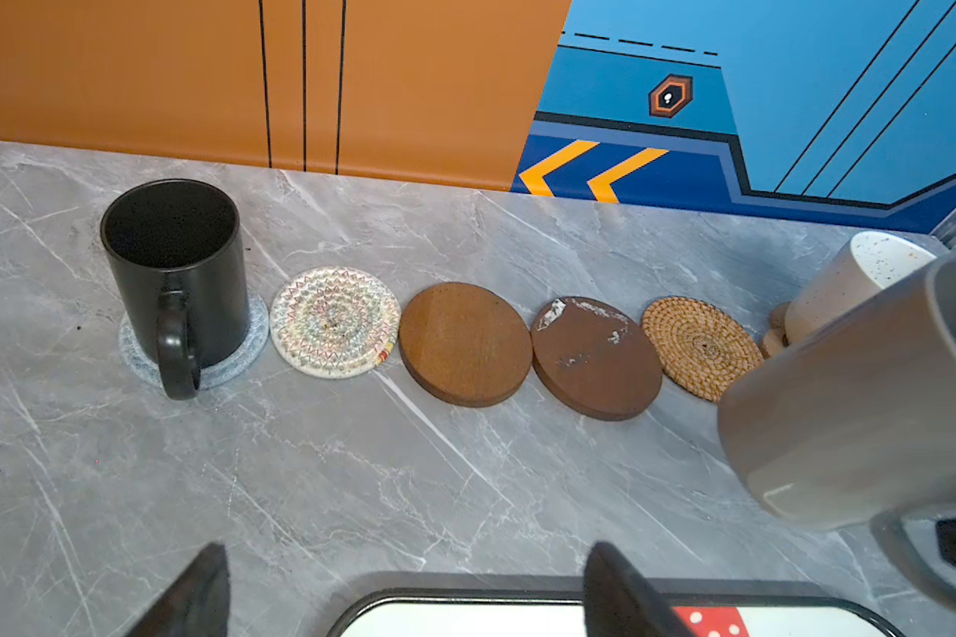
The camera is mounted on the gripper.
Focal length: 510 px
How long is a straight line from the fingertips to the grey mug at (911, 389)? Roughly is fine. Use a full sentence.
=> Measured at the fingertips, my distance to the grey mug at (911, 389) is 0.20 m.
Going 0.42 m along the direction the fingers point: short of the tan coaster at (699, 346) still?
=> no
Please report the left/right offset of the tan coaster at (699, 346) from the gripper. Roughly is fine. Use a full sentence.
=> In the left-right direction, the tan coaster at (699, 346) is displaced from the claw by 0.26 m right.
